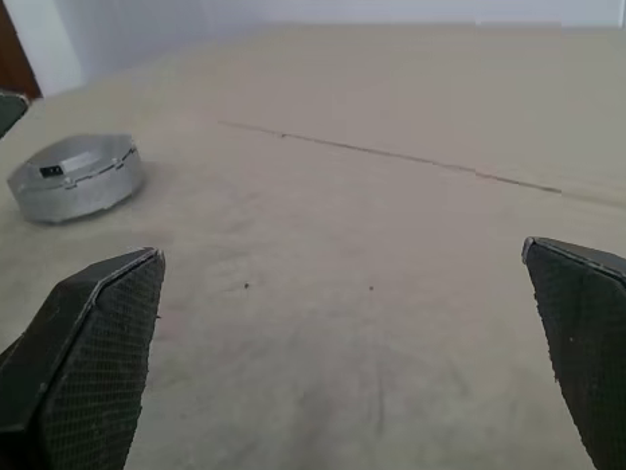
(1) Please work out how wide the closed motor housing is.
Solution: 8.6 cm
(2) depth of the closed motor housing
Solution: 34.8 cm
